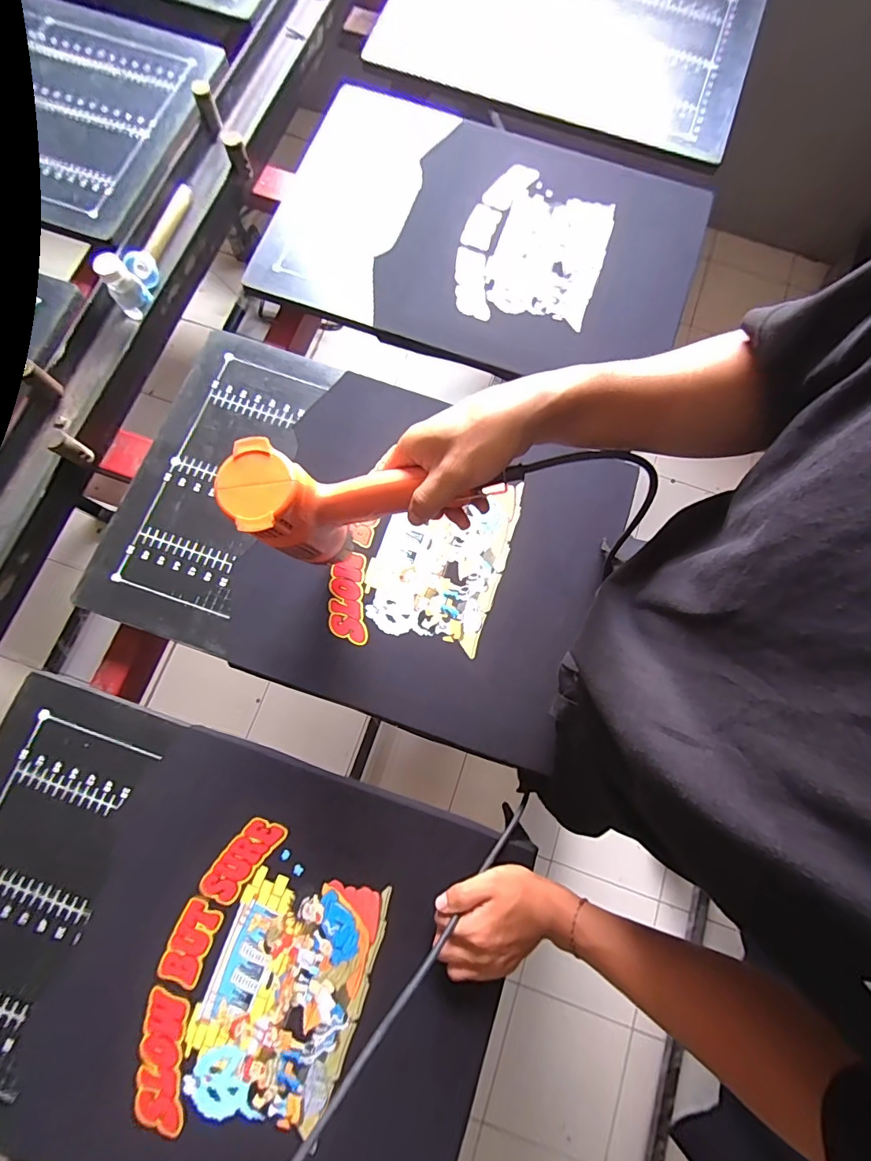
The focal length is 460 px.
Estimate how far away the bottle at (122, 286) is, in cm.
57.4
